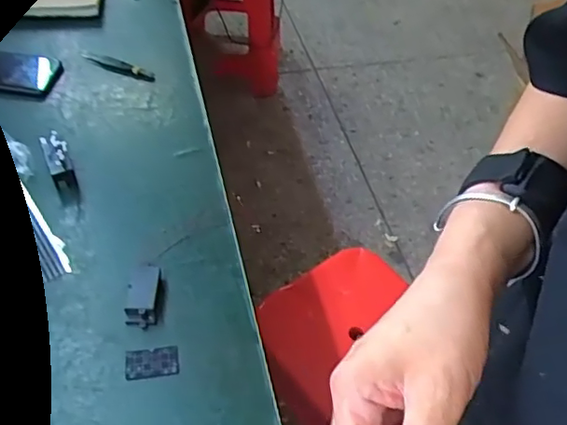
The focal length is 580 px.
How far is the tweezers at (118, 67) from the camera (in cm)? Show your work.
Edge pixels: (81, 54), (155, 78)
True size across the line of sight ≈ 11.5 cm
Size in pixels = sqrt((155 - 81)^2 + (78 - 54)^2) = 78 px
Distance from the camera = focal length * true size / size in pixels = 580 * 11.5 / 78 = 85.5 cm
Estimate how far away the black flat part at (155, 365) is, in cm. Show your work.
Edge pixels: (125, 366), (178, 359)
True size across the line of sight ≈ 5.2 cm
Size in pixels = sqrt((178 - 125)^2 + (366 - 359)^2) = 53 px
Distance from the camera = focal length * true size / size in pixels = 580 * 5.2 / 53 = 56.9 cm
